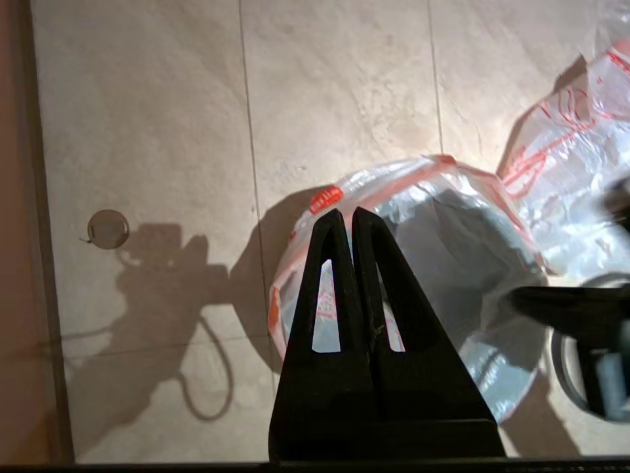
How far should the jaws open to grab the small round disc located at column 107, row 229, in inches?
2.3 in
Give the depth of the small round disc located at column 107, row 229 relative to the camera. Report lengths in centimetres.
59.7 cm
